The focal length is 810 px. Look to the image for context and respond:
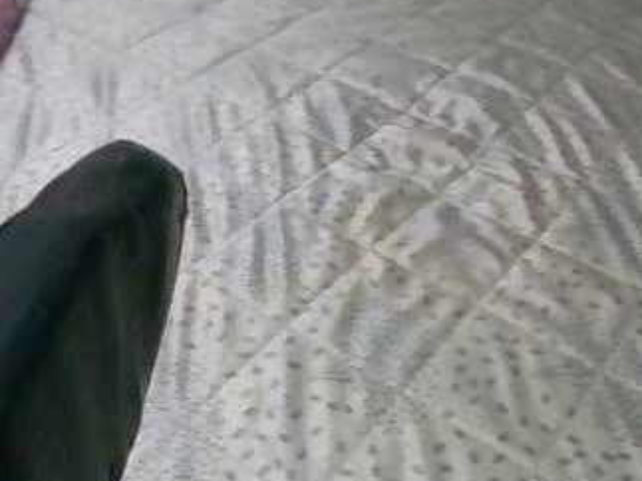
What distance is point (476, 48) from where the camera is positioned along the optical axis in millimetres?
874

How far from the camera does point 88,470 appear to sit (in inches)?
3.05

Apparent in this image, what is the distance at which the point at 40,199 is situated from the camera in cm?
8.1

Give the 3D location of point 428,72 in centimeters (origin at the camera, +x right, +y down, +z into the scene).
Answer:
(11.2, -17.6, 83.1)

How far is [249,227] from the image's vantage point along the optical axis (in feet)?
2.141

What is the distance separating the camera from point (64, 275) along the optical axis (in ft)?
0.229

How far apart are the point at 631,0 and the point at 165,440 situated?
79.6 cm

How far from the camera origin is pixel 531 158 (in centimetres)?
73.2

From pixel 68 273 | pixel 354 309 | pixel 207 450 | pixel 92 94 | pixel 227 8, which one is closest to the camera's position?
pixel 68 273

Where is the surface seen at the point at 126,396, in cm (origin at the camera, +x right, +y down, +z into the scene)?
(-2.0, 1.6, 8.6)

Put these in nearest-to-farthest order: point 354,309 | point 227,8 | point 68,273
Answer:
point 68,273, point 354,309, point 227,8

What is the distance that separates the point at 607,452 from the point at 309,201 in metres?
0.299

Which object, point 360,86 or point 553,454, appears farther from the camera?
point 360,86

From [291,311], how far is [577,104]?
1.305ft

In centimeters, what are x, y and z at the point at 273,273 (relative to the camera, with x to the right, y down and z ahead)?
(-3.5, 2.3, 61.7)

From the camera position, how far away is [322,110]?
774 millimetres

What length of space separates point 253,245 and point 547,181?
269 mm

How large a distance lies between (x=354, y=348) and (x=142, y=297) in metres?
0.487

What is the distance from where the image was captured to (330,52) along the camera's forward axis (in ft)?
2.795

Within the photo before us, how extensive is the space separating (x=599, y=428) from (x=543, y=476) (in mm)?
55

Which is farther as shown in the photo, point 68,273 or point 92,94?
point 92,94

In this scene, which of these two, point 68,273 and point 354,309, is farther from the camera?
point 354,309

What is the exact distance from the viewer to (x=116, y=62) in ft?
2.693
